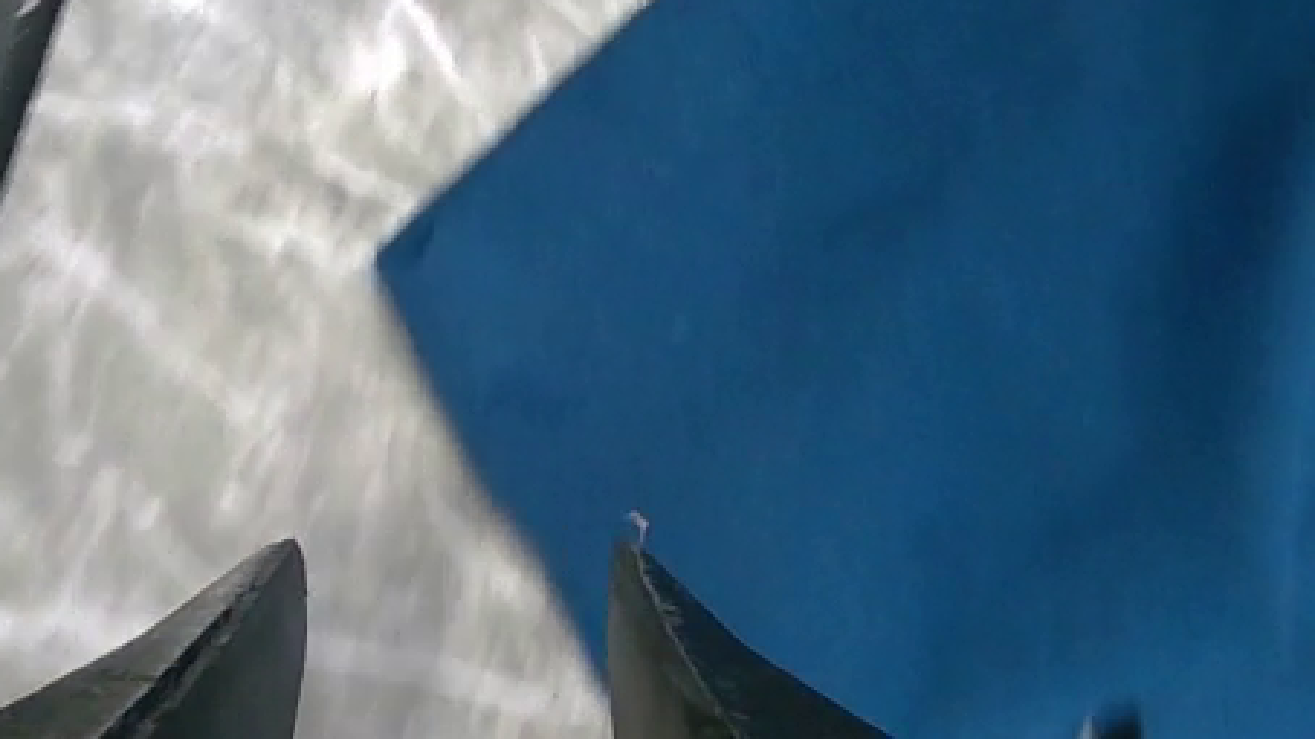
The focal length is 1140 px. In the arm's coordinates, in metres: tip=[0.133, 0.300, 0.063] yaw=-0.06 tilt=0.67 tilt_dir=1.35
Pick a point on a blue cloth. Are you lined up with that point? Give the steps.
Blue cloth: pixel (942, 265)
Spot straight below the gripper: (425, 471)
Gap right in the picture ≈ 0.091 m
Gap up in the picture ≈ 0.036 m
Picture right, in the arm's axes = (cos(yaw), sin(yaw)) = (cos(-0.06), sin(-0.06)) = (0.998, -0.060)
Picture up, in the arm's axes = (-sin(yaw), cos(yaw)) = (0.060, 0.998)
Move = gap right × picture right + gap up × picture up = 0.091 × (0.998, -0.060) + 0.036 × (0.060, 0.998) = (0.093, 0.030) m
Goal = tip + move = (0.133, 0.300) + (0.093, 0.030) = (0.226, 0.330) m
Length of the move = √(0.093² + 0.030²) = 0.098 m
Lined up (within 0.02 m)? 0.098 ≥ 0.02, so no
